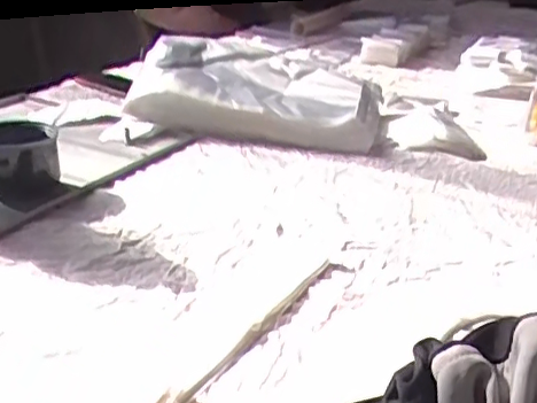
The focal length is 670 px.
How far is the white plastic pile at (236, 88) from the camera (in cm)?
106.8
